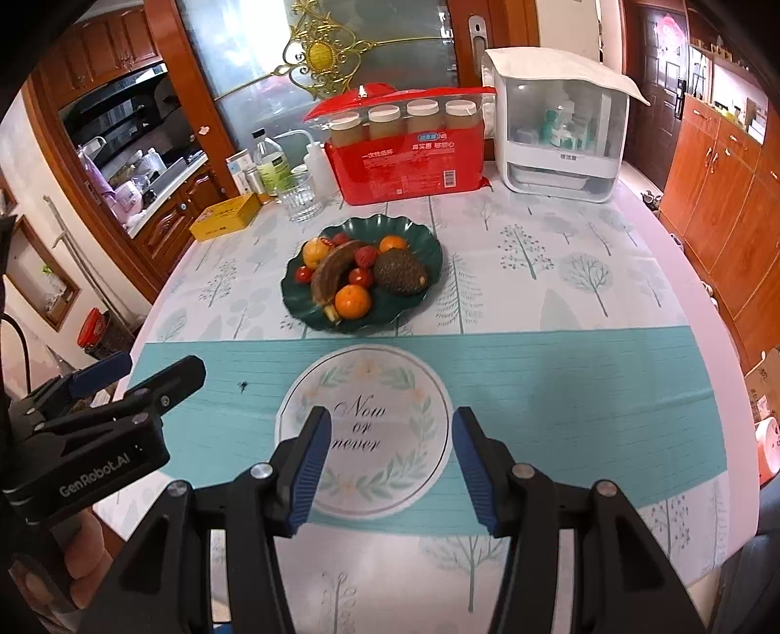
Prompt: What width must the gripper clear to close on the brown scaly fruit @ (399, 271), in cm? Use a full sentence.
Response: The brown scaly fruit @ (399, 271) measures 6.8 cm across.

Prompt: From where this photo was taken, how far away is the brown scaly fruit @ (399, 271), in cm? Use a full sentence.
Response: The camera is separated from the brown scaly fruit @ (399, 271) by 35.6 cm.

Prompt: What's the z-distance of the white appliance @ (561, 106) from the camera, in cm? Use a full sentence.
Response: The white appliance @ (561, 106) has a depth from the camera of 34.3 cm.

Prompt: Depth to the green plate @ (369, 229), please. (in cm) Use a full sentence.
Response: The range from the camera to the green plate @ (369, 229) is 47.6 cm.

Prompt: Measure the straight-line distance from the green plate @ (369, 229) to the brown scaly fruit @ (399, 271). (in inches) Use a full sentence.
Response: In the real scene, the green plate @ (369, 229) and the brown scaly fruit @ (399, 271) are separated by 6.4 in, point to point.

